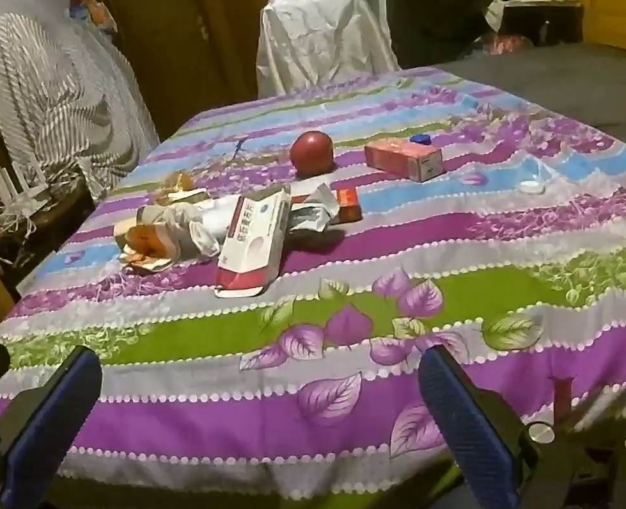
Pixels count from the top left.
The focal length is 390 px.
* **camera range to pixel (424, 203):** 0.468 metres
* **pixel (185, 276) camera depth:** 0.432 metres
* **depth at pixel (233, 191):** 0.643 metres
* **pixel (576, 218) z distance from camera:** 0.365 metres
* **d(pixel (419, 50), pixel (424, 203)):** 1.544 metres
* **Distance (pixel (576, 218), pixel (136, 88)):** 2.546 metres
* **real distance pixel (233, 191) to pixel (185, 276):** 0.249 metres
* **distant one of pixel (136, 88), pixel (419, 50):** pixel (136, 88)
